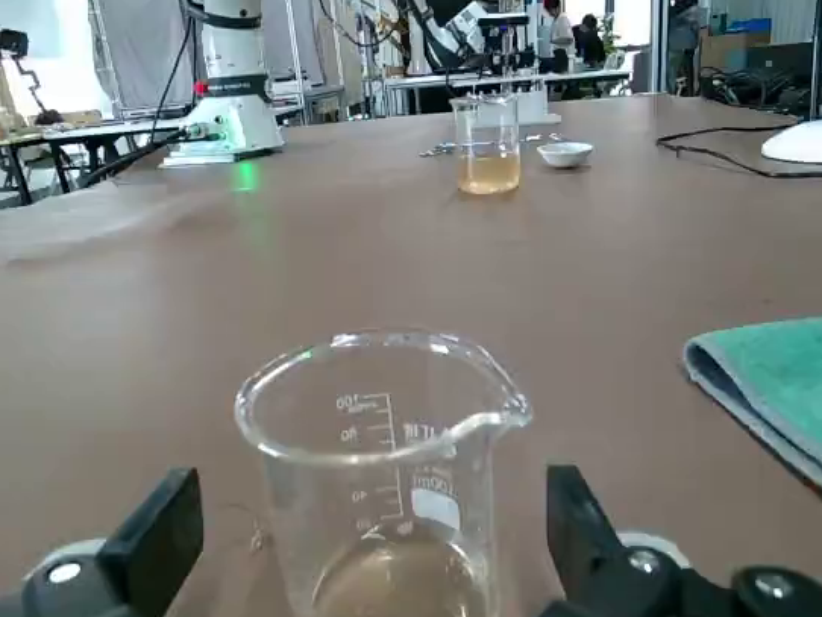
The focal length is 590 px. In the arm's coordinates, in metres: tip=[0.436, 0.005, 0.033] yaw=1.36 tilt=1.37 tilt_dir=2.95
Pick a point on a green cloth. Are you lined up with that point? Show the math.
Green cloth: at (809, 382)
Spot straight below the gripper: (392, 571)
Error right in the image: about 0.159 m
Error up in the image: about 0.067 m
Image right, in the arm's axes = (cos(yaw), sin(yaw)) = (cos(1.36), sin(1.36)) = (0.209, 0.978)
Image up, in the arm's axes = (-sin(yaw), cos(yaw)) = (-0.978, 0.209)
Move = error right * image right + error up * image up = 0.159 * (0.209, 0.978) + 0.067 * (-0.978, 0.209) = (-0.032, 0.170) m
Goal = tip + move = (0.436, 0.005) + (-0.032, 0.170) = (0.404, 0.175) m
Length of the move = sqrt((-0.032)^2 + 0.170^2) = 0.173 m
Lined up (within 0.02 m)? 0.173 >= 0.02, so no
